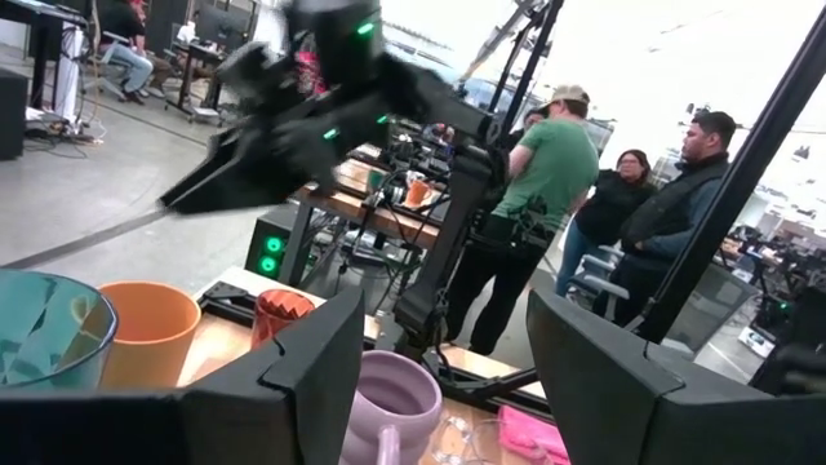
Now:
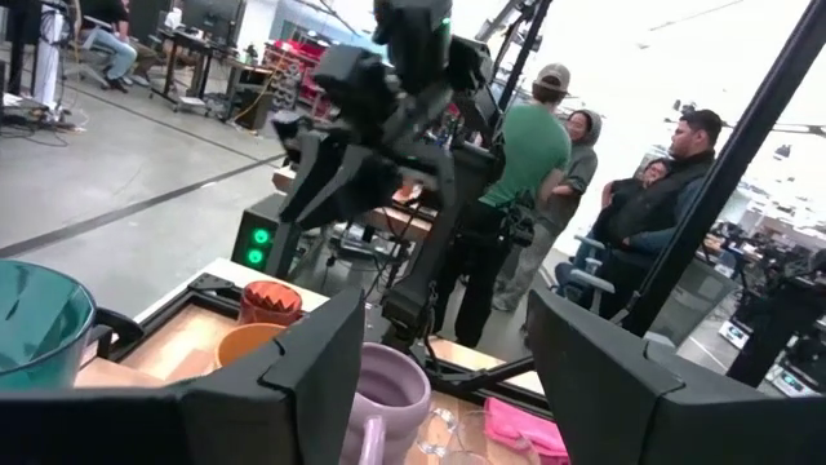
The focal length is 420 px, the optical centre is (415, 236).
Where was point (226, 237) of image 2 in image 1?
[240, 245]
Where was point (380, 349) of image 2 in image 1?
[389, 356]
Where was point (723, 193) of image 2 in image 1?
[740, 195]
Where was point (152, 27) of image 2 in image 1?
[167, 41]
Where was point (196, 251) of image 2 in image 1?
[211, 259]
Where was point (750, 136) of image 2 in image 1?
[767, 137]
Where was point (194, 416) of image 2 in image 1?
on the gripper
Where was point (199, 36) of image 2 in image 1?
[213, 49]
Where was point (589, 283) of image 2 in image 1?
[603, 289]
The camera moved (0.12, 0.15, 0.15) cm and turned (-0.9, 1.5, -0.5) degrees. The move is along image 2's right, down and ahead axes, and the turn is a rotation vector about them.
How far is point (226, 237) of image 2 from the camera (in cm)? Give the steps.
Match in image 1: (240, 245)
Lens distortion: small
Corrected for the turn = (240, 245) rotated by (0.9, -1.5, 0.5) degrees = (227, 237)
Shift in x = 227 − 226 = 1 px, too small to triangulate
Depth by eye ≈ 283.8 cm
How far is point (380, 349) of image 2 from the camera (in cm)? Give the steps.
Match in image 1: (389, 356)
Lens distortion: small
Corrected for the turn = (389, 356) rotated by (0.9, -1.5, 0.5) degrees = (377, 349)
Shift in x = 377 − 380 = -3 px, too small to triangulate
Depth by eye ≈ 35.2 cm
